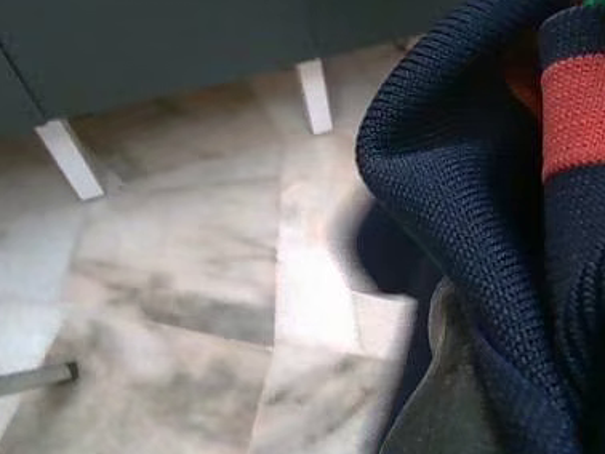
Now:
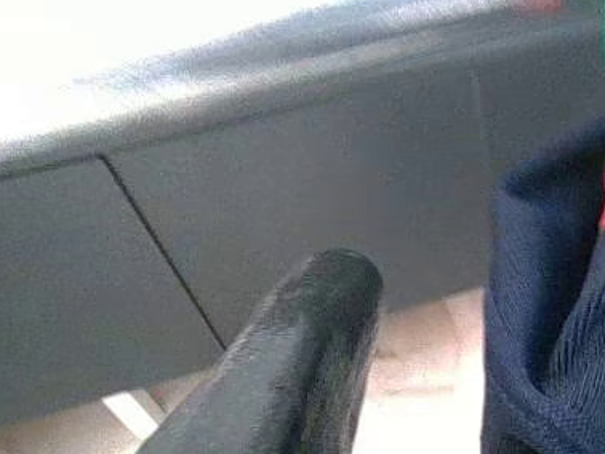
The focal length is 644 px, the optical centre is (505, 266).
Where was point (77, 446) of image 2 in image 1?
out of view
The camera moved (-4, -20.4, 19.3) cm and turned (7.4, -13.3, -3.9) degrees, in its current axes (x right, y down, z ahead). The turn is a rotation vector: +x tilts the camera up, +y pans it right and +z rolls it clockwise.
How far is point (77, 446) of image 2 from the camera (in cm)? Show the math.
Match in image 1: out of view, so can't triangulate
Depth ≈ 93.3 cm
